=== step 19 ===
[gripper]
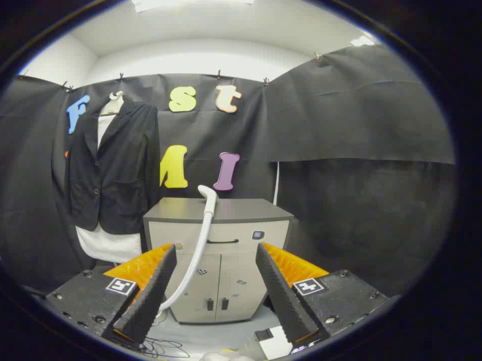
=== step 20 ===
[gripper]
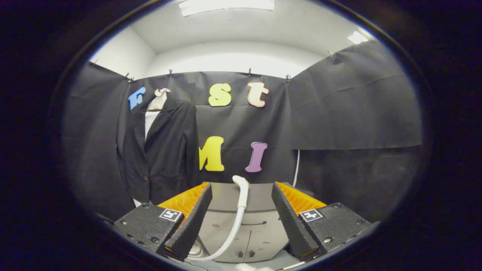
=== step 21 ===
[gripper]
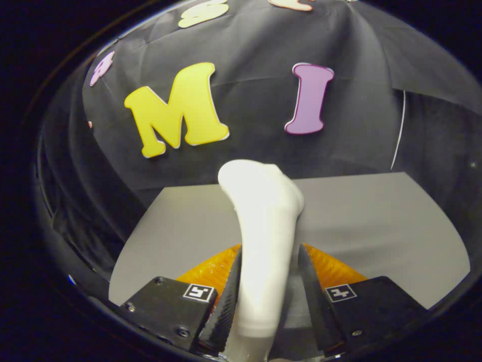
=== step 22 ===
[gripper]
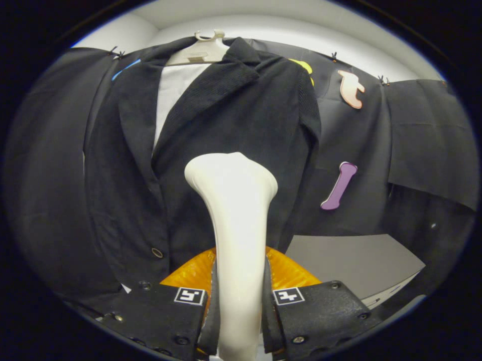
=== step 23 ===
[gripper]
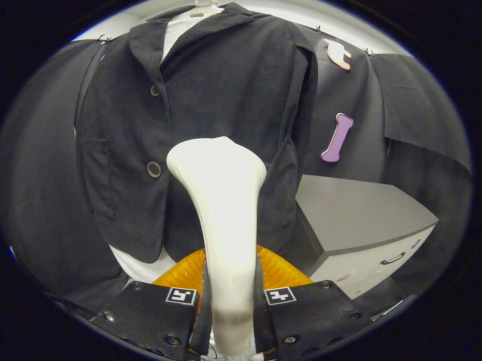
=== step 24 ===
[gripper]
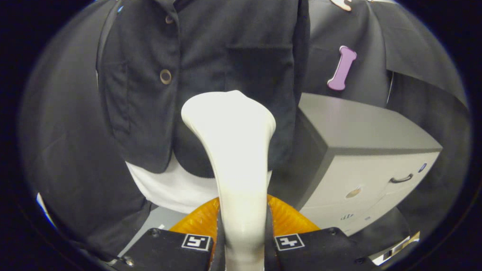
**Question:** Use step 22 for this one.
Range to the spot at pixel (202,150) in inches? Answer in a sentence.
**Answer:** That's 8 inches.

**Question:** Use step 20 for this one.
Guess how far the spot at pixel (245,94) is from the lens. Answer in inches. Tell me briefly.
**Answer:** Maybe 39 inches.

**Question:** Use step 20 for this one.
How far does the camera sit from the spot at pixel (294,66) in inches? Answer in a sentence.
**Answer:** It's 42 inches away.

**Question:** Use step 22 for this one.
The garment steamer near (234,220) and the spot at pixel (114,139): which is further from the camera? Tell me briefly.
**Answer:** Looks like the spot at pixel (114,139).

